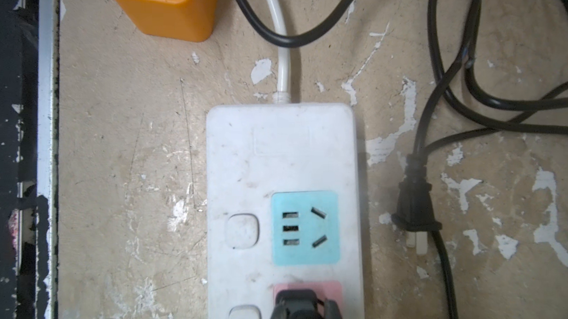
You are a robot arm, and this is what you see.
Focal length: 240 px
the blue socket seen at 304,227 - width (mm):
33
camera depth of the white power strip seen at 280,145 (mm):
121
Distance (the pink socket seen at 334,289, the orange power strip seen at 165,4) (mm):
162
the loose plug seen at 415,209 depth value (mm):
130
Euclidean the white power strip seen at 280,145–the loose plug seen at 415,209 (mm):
79
